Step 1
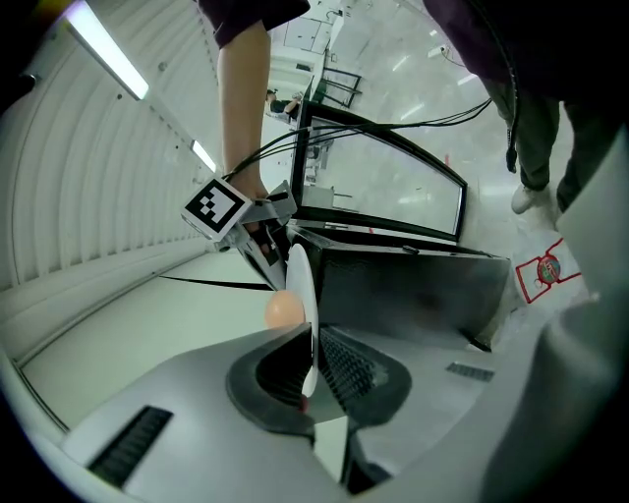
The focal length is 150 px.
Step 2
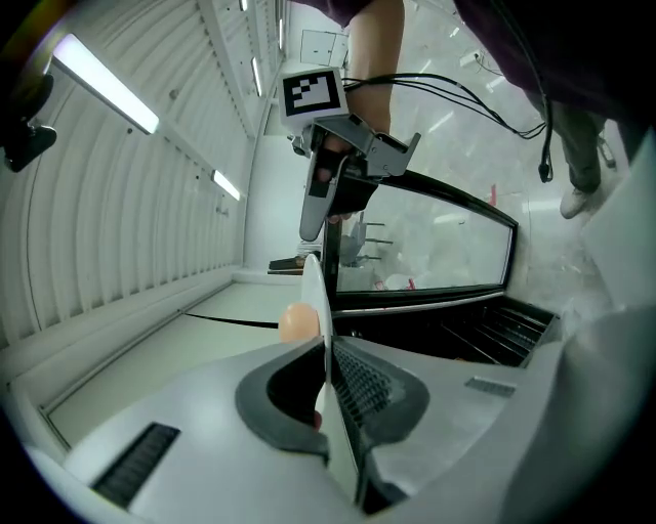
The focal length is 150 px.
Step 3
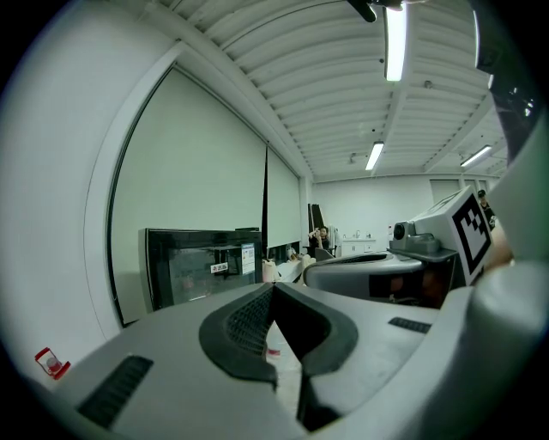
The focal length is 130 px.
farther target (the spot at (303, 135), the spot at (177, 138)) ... The spot at (303, 135)
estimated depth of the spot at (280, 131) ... 82.3 inches
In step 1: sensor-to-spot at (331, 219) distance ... 19.1 inches
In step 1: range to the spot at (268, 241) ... 8.2 inches
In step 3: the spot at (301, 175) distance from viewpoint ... 144.5 inches
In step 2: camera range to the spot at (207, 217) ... 100.8 inches
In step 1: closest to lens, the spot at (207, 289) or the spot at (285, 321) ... The spot at (285, 321)
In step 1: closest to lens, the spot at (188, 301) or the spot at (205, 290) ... The spot at (188, 301)
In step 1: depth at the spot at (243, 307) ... 47.7 inches
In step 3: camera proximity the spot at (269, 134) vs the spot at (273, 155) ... The spot at (269, 134)
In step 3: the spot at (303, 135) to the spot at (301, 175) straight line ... 53.7 inches
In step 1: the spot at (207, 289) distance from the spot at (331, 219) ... 63.5 inches
